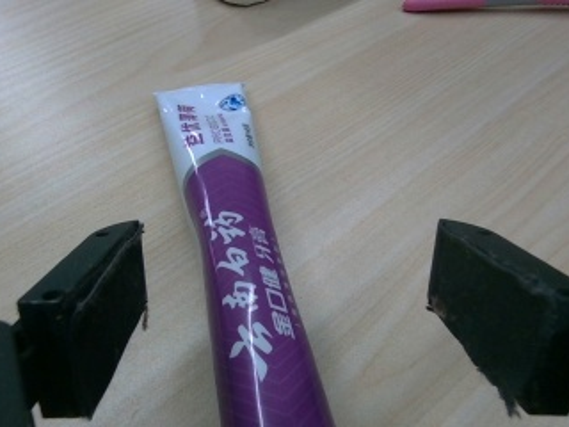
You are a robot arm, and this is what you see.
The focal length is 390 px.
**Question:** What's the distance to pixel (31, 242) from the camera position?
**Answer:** 0.145 m

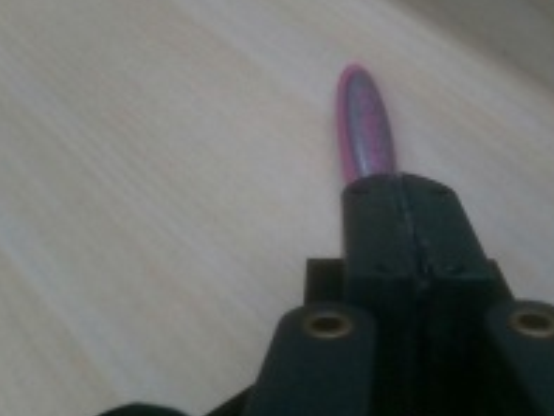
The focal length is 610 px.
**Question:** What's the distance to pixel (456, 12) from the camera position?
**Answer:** 0.166 m

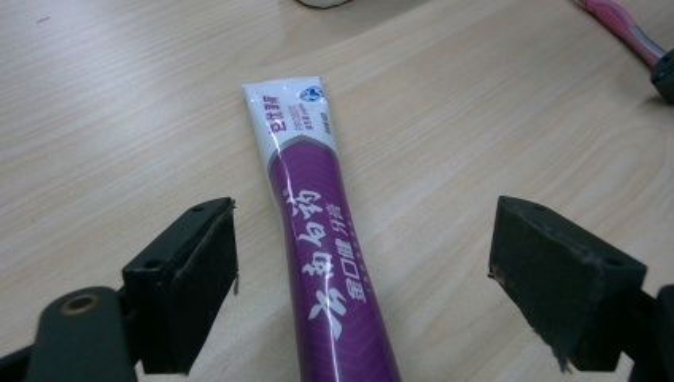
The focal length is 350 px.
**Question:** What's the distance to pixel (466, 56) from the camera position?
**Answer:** 0.222 m

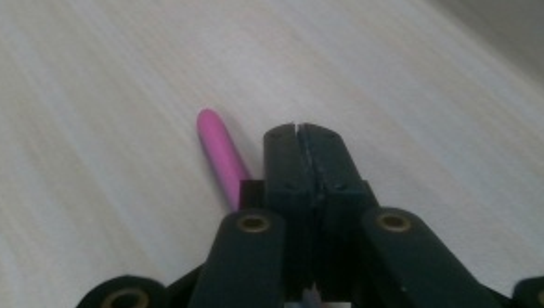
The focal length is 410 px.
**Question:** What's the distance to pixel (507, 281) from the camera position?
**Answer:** 0.110 m

